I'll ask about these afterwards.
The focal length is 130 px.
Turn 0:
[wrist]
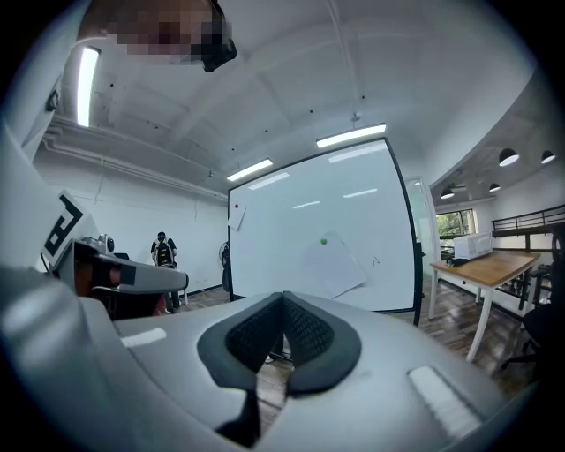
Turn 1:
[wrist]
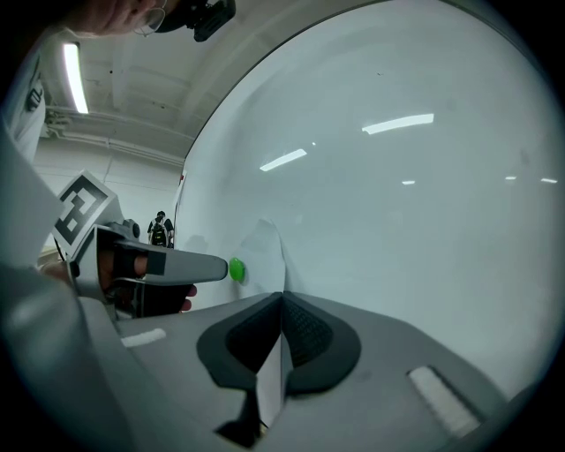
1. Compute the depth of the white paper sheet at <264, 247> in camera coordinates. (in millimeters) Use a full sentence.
The picture puts the white paper sheet at <264, 247> at a depth of 142 millimetres.
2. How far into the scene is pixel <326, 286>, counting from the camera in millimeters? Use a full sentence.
The range from the camera to pixel <326, 286> is 95 millimetres.
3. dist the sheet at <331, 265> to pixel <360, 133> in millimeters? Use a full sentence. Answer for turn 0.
Taking depth into account, the sheet at <331, 265> and pixel <360, 133> are 2359 millimetres apart.
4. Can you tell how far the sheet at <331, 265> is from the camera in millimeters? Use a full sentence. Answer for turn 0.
From where the picture was taken, the sheet at <331, 265> is about 633 millimetres away.
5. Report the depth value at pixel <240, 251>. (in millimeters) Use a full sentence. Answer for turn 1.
The distance between the lens and pixel <240, 251> is 171 millimetres.
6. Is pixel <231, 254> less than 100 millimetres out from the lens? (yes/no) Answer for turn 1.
no
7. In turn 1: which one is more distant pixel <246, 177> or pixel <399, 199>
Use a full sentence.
From the camera's viewpoint, the farther of pixel <246, 177> and pixel <399, 199> is pixel <246, 177>.
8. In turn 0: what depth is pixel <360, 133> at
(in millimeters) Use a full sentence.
Looking through the camera, pixel <360, 133> is about 1816 millimetres away.
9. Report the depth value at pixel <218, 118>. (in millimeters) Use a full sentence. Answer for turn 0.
Measured from the camera, pixel <218, 118> is 2118 millimetres away.
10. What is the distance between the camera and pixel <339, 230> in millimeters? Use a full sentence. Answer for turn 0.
Pixel <339, 230> lies at roughly 633 millimetres from the camera.
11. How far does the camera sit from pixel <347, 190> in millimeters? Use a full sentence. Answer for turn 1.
The depth of pixel <347, 190> is 90 millimetres.
